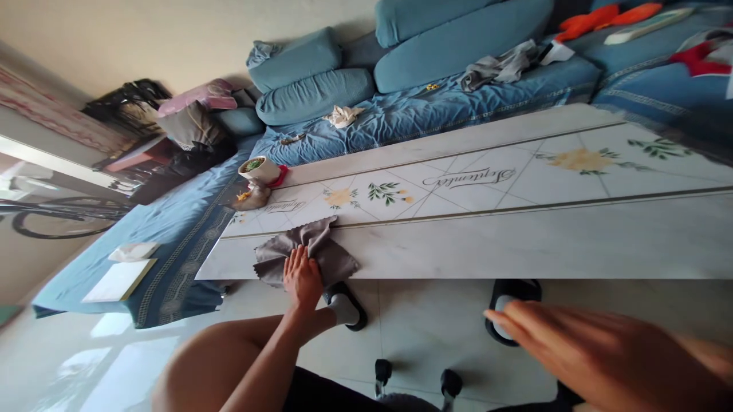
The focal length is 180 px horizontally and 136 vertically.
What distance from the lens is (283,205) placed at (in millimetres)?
659

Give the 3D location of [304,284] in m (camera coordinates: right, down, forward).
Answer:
(-0.117, 0.230, 0.390)

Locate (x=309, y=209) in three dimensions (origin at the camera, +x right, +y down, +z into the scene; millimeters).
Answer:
(-160, 21, 589)

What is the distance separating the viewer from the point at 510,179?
43.0 cm

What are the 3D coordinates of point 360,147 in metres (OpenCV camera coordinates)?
(0.015, -0.419, 0.984)

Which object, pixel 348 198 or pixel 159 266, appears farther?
pixel 159 266

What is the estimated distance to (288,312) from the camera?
369mm

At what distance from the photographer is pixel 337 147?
100.4 centimetres

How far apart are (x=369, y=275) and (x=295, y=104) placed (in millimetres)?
1495

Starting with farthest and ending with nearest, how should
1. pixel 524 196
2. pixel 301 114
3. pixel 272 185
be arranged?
pixel 301 114, pixel 272 185, pixel 524 196

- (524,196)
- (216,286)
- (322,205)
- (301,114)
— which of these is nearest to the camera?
(524,196)

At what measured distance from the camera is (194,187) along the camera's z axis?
1210 millimetres

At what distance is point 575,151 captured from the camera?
1.405 ft

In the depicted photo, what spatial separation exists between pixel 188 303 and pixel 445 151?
1330 millimetres

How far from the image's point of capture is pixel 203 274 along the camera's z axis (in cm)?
56.7

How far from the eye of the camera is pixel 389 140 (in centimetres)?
93.7

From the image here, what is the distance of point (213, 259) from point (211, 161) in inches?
45.59

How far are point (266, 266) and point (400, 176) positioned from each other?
0.502 m

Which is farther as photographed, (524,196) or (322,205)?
(322,205)

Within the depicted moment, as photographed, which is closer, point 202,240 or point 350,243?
point 350,243

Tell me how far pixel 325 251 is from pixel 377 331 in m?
0.546

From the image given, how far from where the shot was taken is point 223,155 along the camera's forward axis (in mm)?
1420

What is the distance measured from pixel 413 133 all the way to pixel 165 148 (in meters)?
2.185
